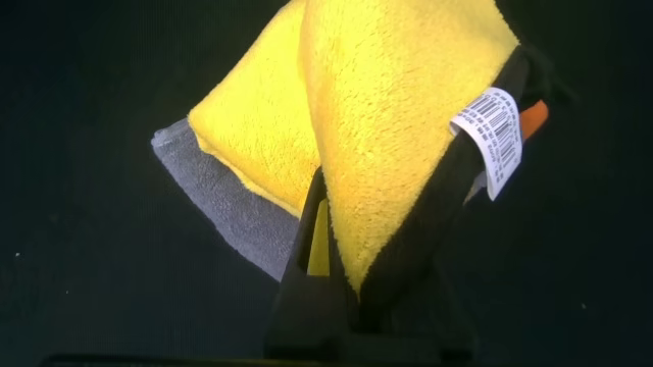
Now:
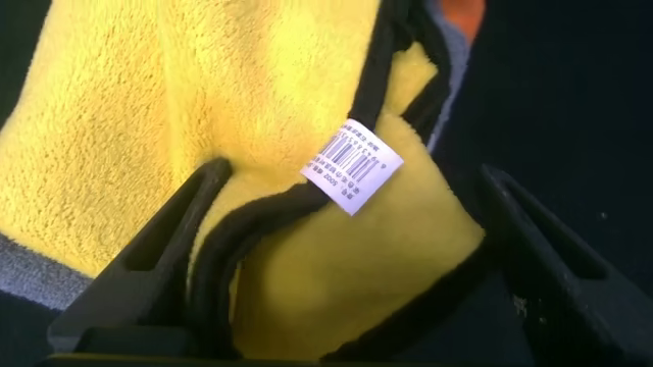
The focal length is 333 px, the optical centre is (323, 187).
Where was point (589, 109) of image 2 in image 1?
[602, 224]
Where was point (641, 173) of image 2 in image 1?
[629, 291]
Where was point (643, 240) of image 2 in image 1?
[610, 345]
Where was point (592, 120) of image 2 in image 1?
[602, 233]
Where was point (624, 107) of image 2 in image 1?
[634, 234]
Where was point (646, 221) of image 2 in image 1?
[619, 331]
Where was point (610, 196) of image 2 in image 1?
[595, 298]
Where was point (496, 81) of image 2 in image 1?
[534, 174]
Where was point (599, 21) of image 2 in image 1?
[636, 161]
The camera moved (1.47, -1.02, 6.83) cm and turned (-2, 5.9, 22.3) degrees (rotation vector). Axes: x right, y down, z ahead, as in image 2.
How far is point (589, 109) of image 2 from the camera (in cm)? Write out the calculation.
In image 1: (602, 224)
Lens distortion: small
Corrected for the turn = (602, 224) rotated by (2, -5.9, -22.3) degrees = (541, 116)
Shift in x = 541 − 589 = -48 px
Pixels from centre = 541 − 323 = 218 px
Depth = (focal length × move right − pixels from centre × move ahead) ÷ shift = (333 × 1.47 − 218 × 6.83) ÷ (-48) = (489.51 − 1488.94) ÷ (-48) = -999.43 ÷ (-48) = 20.8 cm
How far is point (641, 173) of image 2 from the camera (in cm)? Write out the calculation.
In image 1: (629, 291)
Lens distortion: small
Corrected for the turn = (629, 291) rotated by (2, -5.9, -22.3) degrees = (583, 164)
Shift in x = 583 − 641 = -58 px
Pixels from centre = 583 − 323 = 260 px
Depth = (focal length × move right − pixels from centre × move ahead) ÷ shift = (333 × 1.47 − 260 × 6.83) ÷ (-58) = (489.51 − 1775.8) ÷ (-58) = -1286.29 ÷ (-58) = 22.2 cm
